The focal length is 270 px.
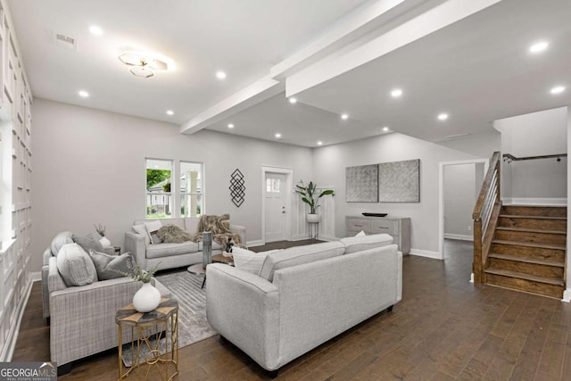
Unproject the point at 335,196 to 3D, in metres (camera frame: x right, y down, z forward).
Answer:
(1.47, 0.18, 7.96)

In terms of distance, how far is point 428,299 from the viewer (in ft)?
11.5

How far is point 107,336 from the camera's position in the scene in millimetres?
2227

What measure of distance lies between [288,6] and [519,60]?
2.03 meters

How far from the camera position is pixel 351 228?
691 cm

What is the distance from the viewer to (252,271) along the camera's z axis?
2273 mm

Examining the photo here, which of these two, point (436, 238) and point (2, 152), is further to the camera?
point (436, 238)

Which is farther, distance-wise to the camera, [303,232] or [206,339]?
[303,232]

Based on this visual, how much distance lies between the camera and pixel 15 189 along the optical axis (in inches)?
111

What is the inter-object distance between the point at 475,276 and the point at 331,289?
315 centimetres

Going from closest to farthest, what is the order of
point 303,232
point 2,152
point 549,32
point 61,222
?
point 549,32 < point 2,152 < point 61,222 < point 303,232

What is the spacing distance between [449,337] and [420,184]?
13.6 feet

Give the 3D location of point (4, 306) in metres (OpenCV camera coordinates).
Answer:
(-2.30, 0.95, 2.23)

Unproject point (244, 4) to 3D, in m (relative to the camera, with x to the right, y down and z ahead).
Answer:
(-0.33, -1.53, 2.23)

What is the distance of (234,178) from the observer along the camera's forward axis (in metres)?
6.79

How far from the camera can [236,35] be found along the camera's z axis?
266 cm

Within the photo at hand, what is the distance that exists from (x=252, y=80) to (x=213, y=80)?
1.78 ft

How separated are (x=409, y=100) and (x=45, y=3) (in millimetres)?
3714

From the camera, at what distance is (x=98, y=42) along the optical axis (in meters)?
2.79

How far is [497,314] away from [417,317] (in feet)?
3.07

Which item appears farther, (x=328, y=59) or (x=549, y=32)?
(x=328, y=59)

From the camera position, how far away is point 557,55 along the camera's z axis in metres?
2.28

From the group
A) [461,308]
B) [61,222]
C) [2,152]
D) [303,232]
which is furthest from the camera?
[303,232]
